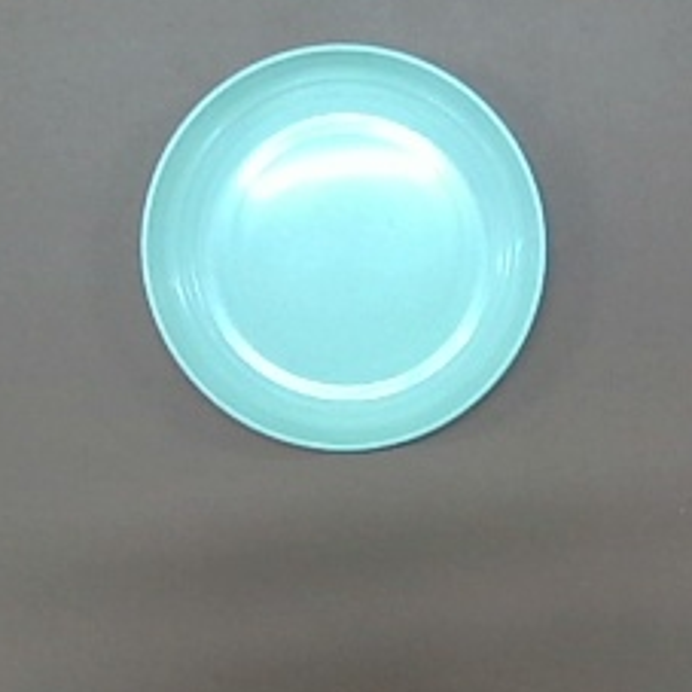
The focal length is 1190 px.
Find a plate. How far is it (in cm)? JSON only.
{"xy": [342, 211], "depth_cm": 59.4}
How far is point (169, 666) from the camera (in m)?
0.630
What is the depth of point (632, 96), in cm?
59.5
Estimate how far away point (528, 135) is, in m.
0.597
